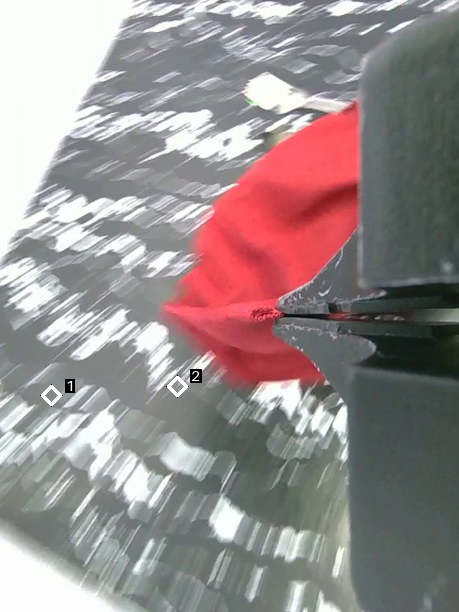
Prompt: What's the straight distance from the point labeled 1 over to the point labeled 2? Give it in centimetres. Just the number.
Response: 14.7

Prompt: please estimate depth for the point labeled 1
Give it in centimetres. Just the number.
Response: 44.8

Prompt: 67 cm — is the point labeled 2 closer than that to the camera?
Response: yes

